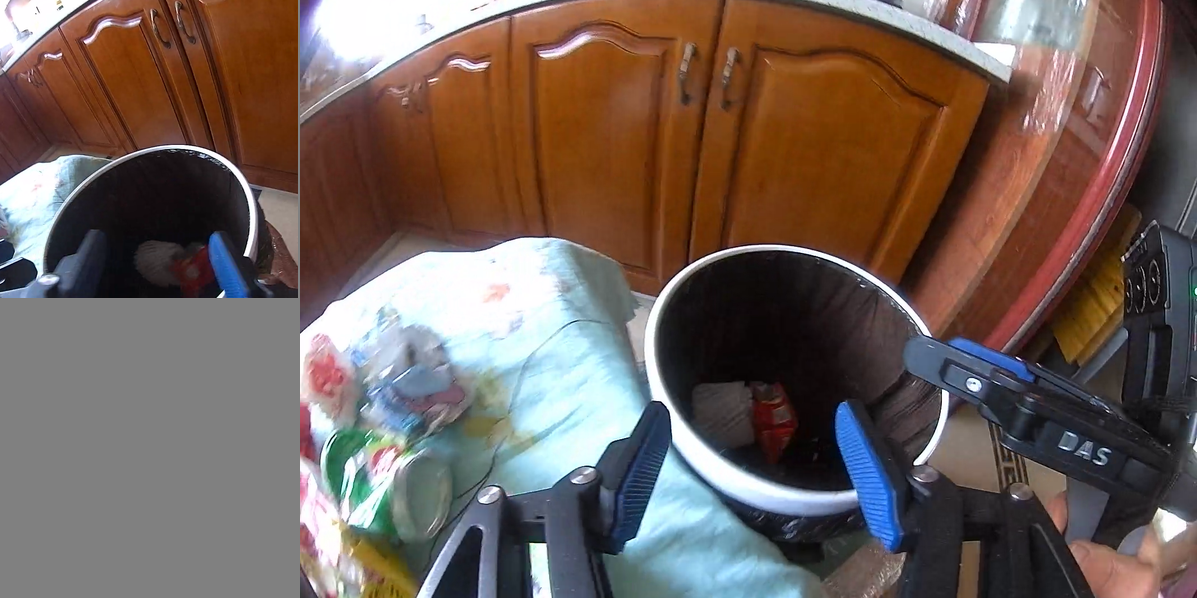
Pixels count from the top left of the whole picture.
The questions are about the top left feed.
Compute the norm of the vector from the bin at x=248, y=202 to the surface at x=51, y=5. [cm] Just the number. 178.8
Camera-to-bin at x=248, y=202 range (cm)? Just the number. 15.0
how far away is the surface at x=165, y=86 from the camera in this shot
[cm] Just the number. 63.0
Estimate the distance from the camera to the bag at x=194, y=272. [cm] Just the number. 24.7
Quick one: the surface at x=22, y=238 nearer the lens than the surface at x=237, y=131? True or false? true
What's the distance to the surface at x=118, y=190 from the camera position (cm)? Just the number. 26.1
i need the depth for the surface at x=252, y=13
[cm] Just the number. 36.0
